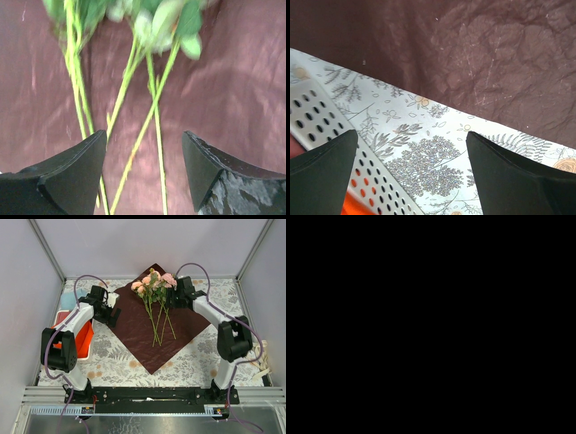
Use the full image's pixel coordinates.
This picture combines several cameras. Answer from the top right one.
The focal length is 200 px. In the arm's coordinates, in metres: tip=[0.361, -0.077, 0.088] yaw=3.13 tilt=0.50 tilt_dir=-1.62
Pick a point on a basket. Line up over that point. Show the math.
Basket: at (314, 116)
Where the gripper would land: (412, 97)
Offset right in the image ≈ -0.093 m
Offset up in the image ≈ -0.005 m
Image right, in the arm's axes = (cos(yaw), sin(yaw)) = (cos(3.13), sin(3.13)) = (-1.000, 0.012)
Image up, in the arm's axes = (-sin(yaw), cos(yaw)) = (-0.012, -1.000)
Move = offset right * image right + offset up * image up = -0.093 * (-1.000, 0.012) + (-0.005) * (-0.012, -1.000) = (0.093, 0.004) m
Target = tip + move = (0.361, -0.077) + (0.093, 0.004) = (0.454, -0.073) m
Length of the move = sqrt(0.093^2 + 0.004^2) = 0.093 m
Lined up before the move (within 0.02 m)? 0.093 >= 0.02, so no
